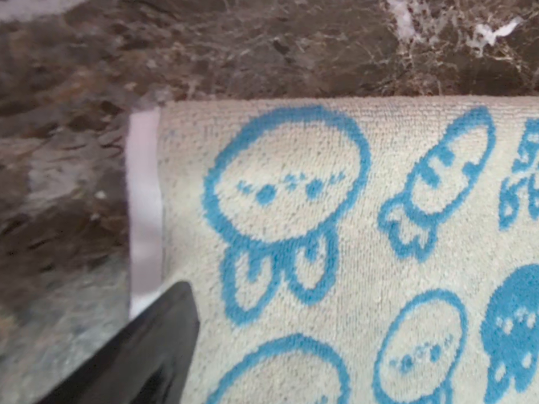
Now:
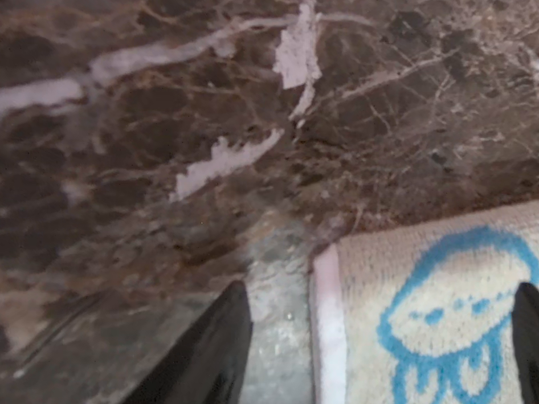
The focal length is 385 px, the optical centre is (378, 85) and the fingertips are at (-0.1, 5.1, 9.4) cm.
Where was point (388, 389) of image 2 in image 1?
[215, 275]
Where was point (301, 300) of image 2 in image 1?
[116, 177]
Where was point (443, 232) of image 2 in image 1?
[276, 105]
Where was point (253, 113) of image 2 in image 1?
out of view
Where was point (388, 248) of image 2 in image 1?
[215, 110]
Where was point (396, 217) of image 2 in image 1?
[232, 97]
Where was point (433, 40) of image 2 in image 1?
out of view
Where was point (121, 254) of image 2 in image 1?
out of view
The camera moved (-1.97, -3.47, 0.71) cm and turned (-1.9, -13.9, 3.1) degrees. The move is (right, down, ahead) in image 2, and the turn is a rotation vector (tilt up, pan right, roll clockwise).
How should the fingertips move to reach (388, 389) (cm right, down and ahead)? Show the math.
Match in image 1: (215, 275)
Lens distortion: small
With the camera's turn undone = (215, 275) rotated by (1.9, 13.9, -3.1) degrees = (327, 253)
Shift in y = 253 - 389 = -136 px
Pixels from centre = 253 - 85 = 168 px
Depth = (focal length * move down - pixels from centre * move ahead) / shift = (385 * (-3.47) - 168 * 0.71) / (-136) = (-1335.95 - 119.28) / (-136) = -1455.23 / (-136) = 10.7 cm
Right of the camera ≈ 0.3 cm
Down from the camera ≈ 7.9 cm
From the fingertips = (right, down, depth) - fingertips = (0.3, 7.9, 10.7) - (-0.1, 5.1, 9.4) = (0.4, 2.8, 1.3) cm
Would closing now pinch that exact spot? no
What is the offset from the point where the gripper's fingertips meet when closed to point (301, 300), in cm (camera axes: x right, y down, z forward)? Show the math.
Match in image 1: (116, 177)
Lens distortion: small
With the camera's turn undone = (116, 177) rotated by (1.9, 13.9, -3.1) degrees = (241, 164)
Shift in y = 164 - 300 = -136 px
Pixels from centre = 164 - 85 = 79 px
Depth = (focal length * move down - pixels from centre * move ahead) / shift = (385 * (-3.47) - 79 * 0.71) / (-136) = (-1335.95 - 56.09) / (-136) = -1392.04 / (-136) = 10.2 cm
Right of the camera ≈ -2.1 cm
Down from the camera ≈ 5.3 cm
From the fingertips = (right, down, depth) - fingertips = (-2.1, 5.3, 10.2) - (-0.1, 5.1, 9.4) = (-2.0, 0.2, 0.8) cm
Would closing now pinch that exact spot? maybe
